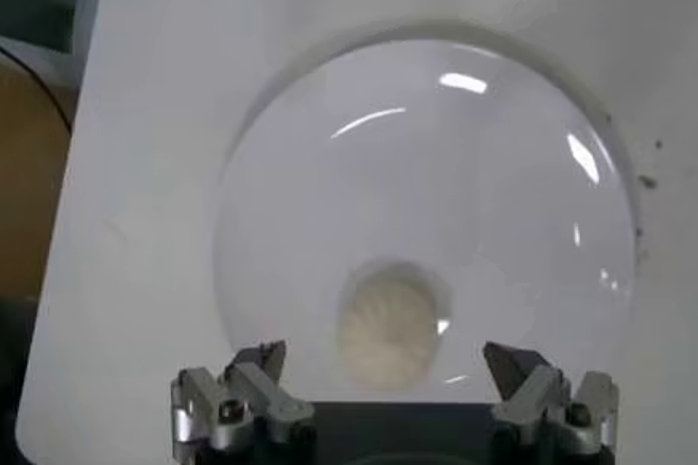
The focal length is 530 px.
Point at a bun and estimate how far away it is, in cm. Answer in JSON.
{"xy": [393, 325], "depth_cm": 38.2}
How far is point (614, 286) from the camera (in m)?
0.396
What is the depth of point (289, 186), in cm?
39.7
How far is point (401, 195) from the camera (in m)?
0.405
